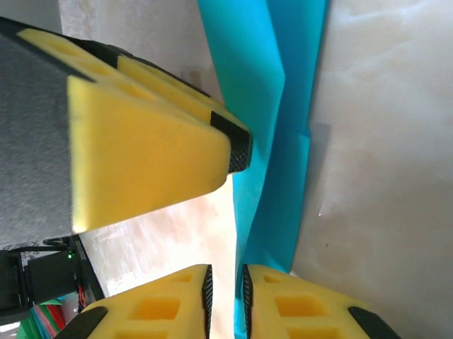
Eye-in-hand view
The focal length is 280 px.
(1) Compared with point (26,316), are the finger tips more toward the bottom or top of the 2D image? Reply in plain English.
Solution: The finger tips are nearer the top of the 2D image than point (26,316).
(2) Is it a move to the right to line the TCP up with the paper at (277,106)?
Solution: Yes
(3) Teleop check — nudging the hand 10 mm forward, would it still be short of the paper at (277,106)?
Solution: Yes
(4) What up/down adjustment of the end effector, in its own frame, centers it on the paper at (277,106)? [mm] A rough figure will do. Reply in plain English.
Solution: Looks like 53 mm up.
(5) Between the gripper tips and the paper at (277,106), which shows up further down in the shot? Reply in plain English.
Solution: The gripper tips are further down in the shot.
